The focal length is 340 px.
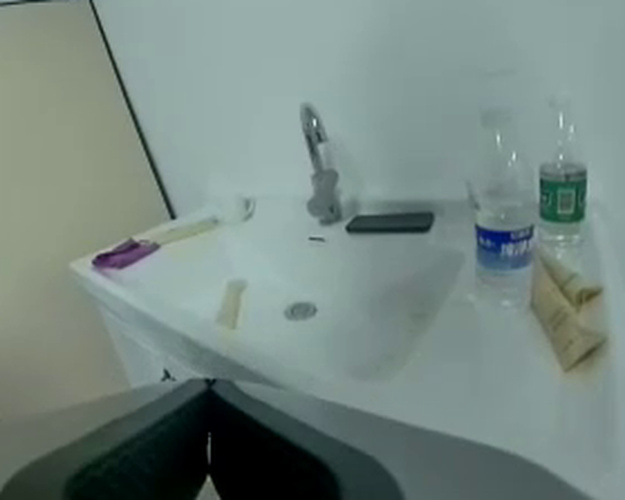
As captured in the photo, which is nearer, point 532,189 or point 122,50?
point 532,189

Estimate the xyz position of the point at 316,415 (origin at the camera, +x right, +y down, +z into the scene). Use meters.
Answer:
(0.003, 0.044, 0.088)

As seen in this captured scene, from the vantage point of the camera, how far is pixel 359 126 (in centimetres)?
68.8

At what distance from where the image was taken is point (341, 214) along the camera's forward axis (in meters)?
0.734

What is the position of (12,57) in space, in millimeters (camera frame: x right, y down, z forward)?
(-1047, -700, 790)

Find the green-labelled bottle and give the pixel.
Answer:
(563,196)

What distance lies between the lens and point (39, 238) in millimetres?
906

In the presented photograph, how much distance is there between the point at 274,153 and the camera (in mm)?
849

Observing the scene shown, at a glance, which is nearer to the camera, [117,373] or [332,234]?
[332,234]

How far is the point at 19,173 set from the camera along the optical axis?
847 millimetres

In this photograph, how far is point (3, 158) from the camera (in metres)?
0.803

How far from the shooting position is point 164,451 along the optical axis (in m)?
0.078

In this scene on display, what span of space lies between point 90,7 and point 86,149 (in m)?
0.656

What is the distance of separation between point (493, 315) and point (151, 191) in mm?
1211

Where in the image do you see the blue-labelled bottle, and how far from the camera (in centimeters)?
(500, 238), 34.0 centimeters

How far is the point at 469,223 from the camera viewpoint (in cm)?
60.4

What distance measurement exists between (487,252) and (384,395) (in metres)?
0.177

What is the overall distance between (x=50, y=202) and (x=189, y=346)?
915 mm

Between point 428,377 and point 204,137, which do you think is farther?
point 204,137
